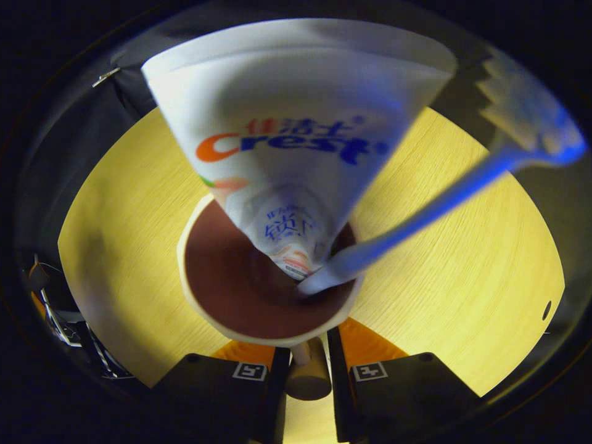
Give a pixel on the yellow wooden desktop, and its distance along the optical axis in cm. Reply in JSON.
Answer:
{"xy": [468, 296], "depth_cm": 14.0}

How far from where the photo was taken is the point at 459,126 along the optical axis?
205mm

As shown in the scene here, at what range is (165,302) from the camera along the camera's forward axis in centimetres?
17.0

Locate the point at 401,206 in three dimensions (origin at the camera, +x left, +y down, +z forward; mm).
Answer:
(-107, -19, 179)

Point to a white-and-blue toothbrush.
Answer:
(437, 200)

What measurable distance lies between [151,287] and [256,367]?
0.643 ft

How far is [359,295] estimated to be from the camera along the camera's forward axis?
158mm

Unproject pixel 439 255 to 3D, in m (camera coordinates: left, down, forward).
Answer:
(-0.146, 0.038, 0.159)

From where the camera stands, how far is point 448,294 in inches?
5.72

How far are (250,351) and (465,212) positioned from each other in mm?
256

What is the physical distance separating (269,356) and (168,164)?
27.9 cm

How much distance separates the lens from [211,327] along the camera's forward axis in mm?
159

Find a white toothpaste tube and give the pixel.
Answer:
(288, 135)

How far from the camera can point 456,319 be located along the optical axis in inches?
5.29

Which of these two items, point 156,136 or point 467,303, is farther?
point 156,136

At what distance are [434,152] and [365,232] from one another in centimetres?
16.4

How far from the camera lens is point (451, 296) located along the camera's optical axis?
14.4 centimetres

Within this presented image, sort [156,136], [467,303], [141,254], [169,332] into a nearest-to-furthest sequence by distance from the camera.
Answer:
[467,303]
[169,332]
[141,254]
[156,136]

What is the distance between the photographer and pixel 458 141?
20.1cm

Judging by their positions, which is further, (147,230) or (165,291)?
(147,230)
